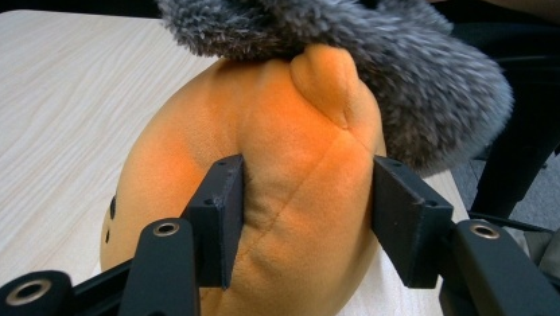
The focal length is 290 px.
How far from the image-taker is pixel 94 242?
17.8 cm

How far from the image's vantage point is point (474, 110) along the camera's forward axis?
10.6cm

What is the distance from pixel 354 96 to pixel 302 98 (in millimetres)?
18

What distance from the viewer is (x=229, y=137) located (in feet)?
0.318

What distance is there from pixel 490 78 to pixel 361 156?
0.203 ft

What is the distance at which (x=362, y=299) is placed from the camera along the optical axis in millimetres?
159

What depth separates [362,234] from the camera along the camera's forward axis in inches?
3.61

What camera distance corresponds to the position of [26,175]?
8.49 inches

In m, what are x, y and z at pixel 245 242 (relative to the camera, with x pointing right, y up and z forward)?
(-0.010, -0.025, 0.087)

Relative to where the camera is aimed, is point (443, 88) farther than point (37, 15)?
No

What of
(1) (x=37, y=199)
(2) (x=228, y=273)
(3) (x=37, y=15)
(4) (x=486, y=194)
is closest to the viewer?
(2) (x=228, y=273)

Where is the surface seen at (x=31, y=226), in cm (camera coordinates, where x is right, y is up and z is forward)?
(-15.9, -4.4, 18.5)

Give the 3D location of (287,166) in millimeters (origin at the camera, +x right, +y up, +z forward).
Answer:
(2, -2, 86)

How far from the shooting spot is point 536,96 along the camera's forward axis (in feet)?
0.925

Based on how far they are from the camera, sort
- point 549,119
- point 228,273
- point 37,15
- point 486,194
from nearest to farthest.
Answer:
1. point 228,273
2. point 549,119
3. point 486,194
4. point 37,15

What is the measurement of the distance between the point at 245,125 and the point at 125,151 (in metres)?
0.184

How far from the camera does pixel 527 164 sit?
12.76 inches

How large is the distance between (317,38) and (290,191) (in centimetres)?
5.4

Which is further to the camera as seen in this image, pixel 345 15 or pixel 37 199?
pixel 37 199

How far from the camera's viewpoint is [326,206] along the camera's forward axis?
84 millimetres

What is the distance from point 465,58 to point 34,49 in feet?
1.532

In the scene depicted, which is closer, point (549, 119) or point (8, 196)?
point (8, 196)
